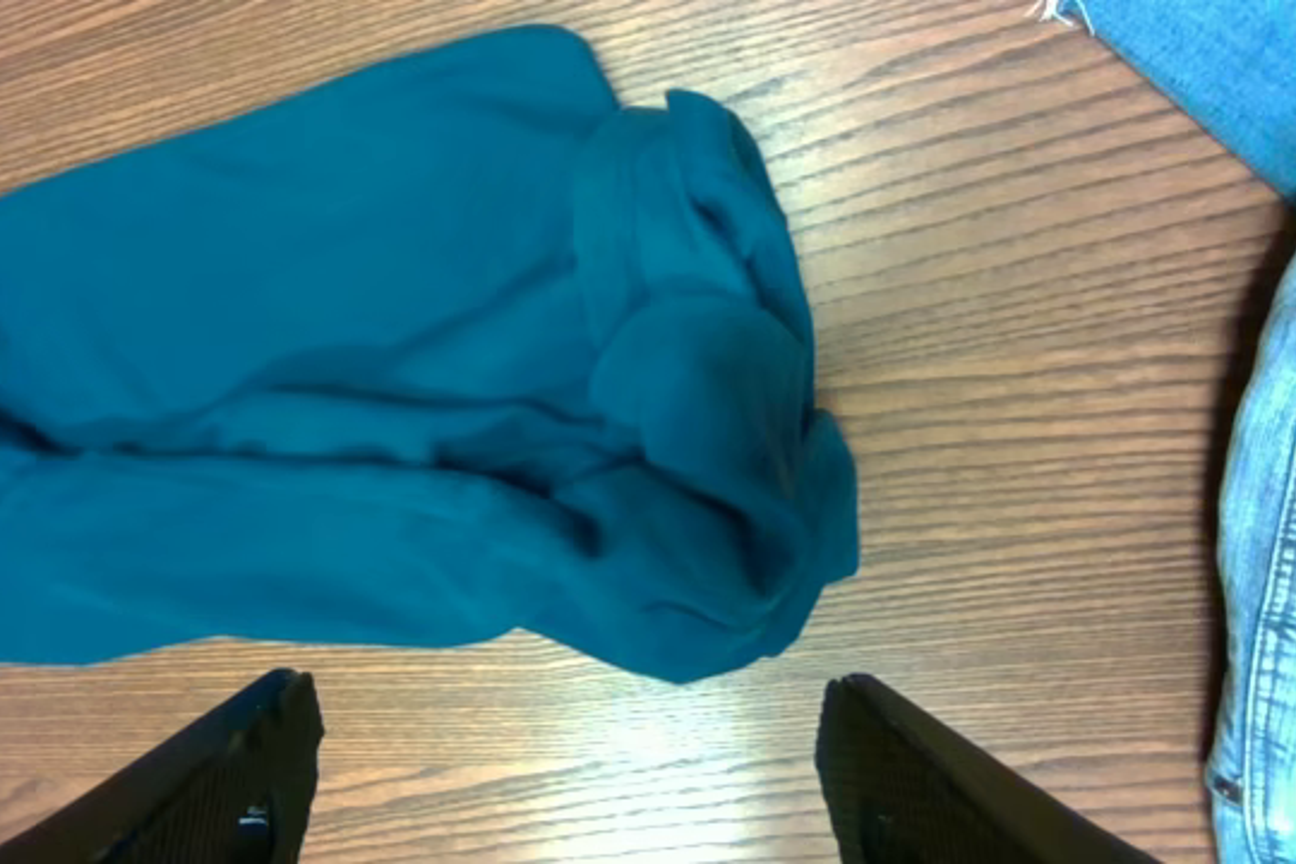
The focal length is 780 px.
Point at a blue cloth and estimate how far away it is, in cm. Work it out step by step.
Position in the image: (342, 375)
Edges: (331, 85), (331, 642)
Size in pixels = 642 - 85 = 557 px
Real size ~ 25.0 cm
Distance from the camera = focal length * real size / size in pixels = 780 * 25.0 / 557 = 35.0 cm
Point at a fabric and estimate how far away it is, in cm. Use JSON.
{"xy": [1275, 764], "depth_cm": 27.7}
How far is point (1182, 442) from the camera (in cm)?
28.9
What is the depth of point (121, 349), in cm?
37.9
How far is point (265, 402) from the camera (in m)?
0.360
